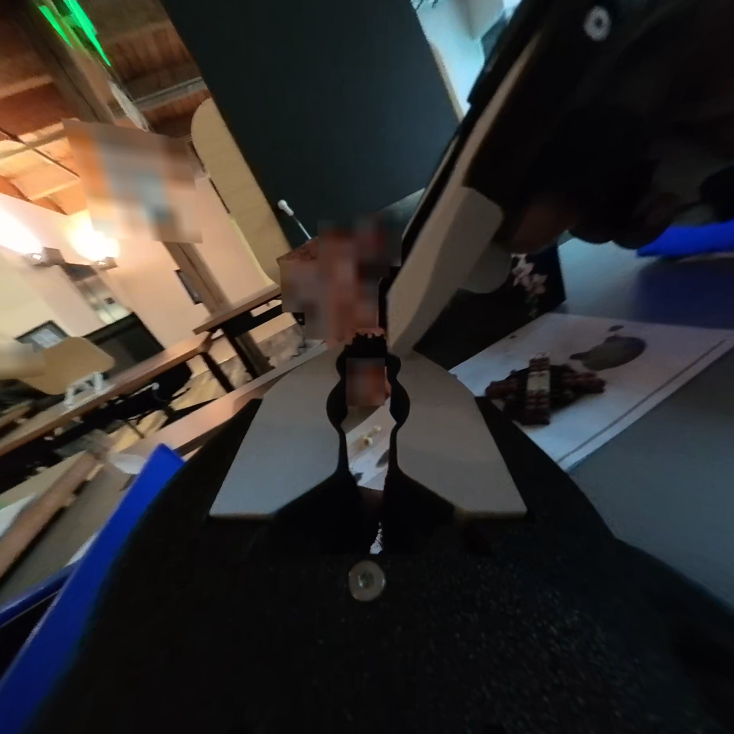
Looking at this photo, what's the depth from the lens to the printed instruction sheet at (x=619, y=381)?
242 millimeters.
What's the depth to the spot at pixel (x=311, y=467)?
Looks like 73 millimeters.
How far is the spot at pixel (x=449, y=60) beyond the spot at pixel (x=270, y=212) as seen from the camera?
Looks like 3687 millimeters.
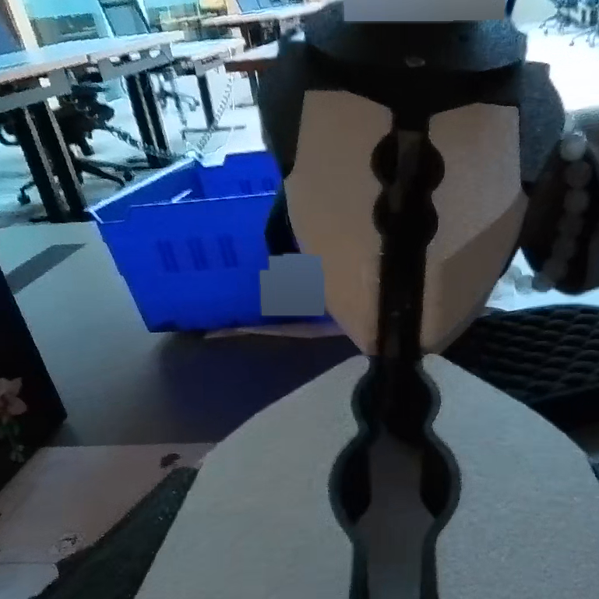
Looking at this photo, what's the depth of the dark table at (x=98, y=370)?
501 millimeters.
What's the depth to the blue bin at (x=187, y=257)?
Looks like 487 millimeters.
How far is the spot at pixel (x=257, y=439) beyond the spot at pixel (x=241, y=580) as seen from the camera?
Looks like 27 millimeters.
